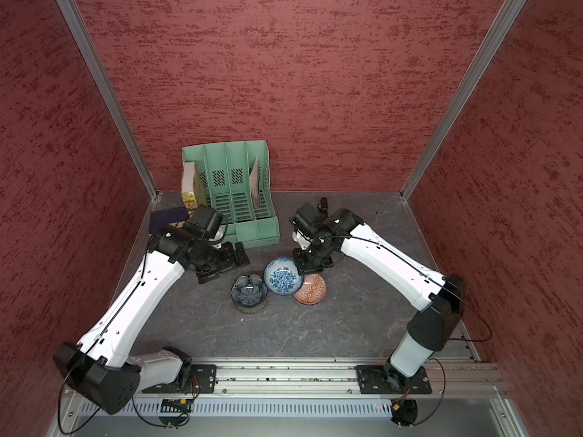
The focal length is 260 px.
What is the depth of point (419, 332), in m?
0.483
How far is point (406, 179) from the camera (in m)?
1.217
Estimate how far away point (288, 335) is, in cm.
83.6
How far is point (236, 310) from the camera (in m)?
0.839
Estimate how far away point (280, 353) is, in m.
0.802
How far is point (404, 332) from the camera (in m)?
0.846
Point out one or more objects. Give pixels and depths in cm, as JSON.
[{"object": "white green lattice bowl", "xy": [253, 311], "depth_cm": 80.9}, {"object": "thin book in organizer", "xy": [256, 187], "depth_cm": 112.5}, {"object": "aluminium mounting rail", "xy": [237, 380], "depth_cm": 77.0}]
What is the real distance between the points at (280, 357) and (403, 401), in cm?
35.3
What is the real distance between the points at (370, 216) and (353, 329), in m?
0.504
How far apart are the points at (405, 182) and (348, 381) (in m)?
0.886
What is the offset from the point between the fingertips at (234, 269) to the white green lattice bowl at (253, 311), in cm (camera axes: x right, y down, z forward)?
4.8, 14.4, 7.7
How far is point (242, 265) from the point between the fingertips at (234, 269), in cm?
10.5
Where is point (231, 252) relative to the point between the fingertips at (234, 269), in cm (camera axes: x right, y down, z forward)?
0.5, -5.8, -9.0
